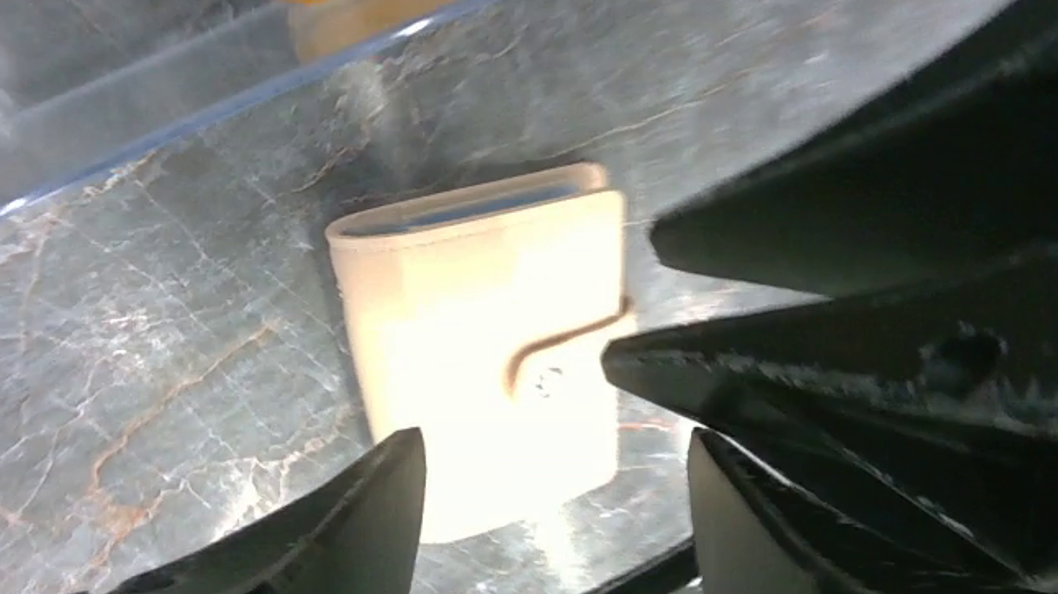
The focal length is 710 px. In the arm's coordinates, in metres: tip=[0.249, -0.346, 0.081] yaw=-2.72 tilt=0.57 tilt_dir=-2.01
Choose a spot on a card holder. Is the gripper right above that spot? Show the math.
Card holder: pixel (488, 306)
Going straight down, the gripper lands at: (470, 340)
Error right in the image ≈ 0.005 m
Error up in the image ≈ 0.009 m
Image right, in the arm's axes = (cos(yaw), sin(yaw)) = (cos(-2.72), sin(-2.72)) = (-0.912, -0.409)
Image up, in the arm's axes = (-sin(yaw), cos(yaw)) = (0.409, -0.912)
Move = error right × image right + error up × image up = 0.005 × (-0.912, -0.409) + 0.009 × (0.409, -0.912) = (-0.001, -0.010) m
New position = tip + move = (0.249, -0.346) + (-0.001, -0.010) = (0.248, -0.356) m
Distance to move = √((-0.001)² + (-0.010)²) = 0.010 m
Lined up (within 0.02 m)? 0.010 < 0.02, so yes
